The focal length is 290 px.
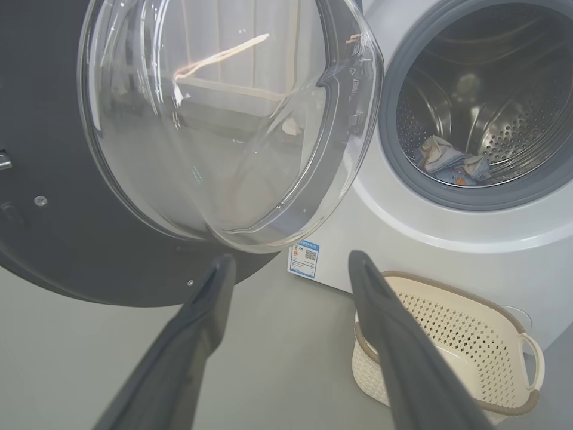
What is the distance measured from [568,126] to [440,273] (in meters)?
0.311

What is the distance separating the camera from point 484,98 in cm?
66.2

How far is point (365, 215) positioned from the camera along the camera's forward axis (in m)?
0.552

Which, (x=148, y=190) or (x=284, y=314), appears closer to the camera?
(x=148, y=190)

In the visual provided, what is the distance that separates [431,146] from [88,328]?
2.640 ft

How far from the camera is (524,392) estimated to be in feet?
1.352

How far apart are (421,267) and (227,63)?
19.57 inches

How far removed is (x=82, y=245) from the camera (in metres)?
0.224

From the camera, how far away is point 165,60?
21.2 cm

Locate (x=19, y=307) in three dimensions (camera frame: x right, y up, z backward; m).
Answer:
(-0.574, -0.200, -0.634)

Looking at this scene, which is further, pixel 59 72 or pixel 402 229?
pixel 402 229

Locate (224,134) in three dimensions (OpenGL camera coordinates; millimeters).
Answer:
(-57, 74, -270)

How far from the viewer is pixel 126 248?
249 mm

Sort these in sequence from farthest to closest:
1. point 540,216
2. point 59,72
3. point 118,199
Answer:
point 540,216 > point 118,199 > point 59,72

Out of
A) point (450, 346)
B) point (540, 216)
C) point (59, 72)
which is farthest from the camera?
point (450, 346)

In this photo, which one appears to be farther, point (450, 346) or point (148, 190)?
point (450, 346)

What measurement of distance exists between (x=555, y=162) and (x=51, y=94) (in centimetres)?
58.8

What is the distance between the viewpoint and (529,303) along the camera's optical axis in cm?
50.0

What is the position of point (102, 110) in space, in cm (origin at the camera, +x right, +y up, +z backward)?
(-12.5, 7.2, -20.1)

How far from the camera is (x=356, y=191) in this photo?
0.531 meters

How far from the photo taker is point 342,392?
20.19 inches

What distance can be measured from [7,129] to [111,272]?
12.6cm

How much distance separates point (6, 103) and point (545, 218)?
2.082 feet
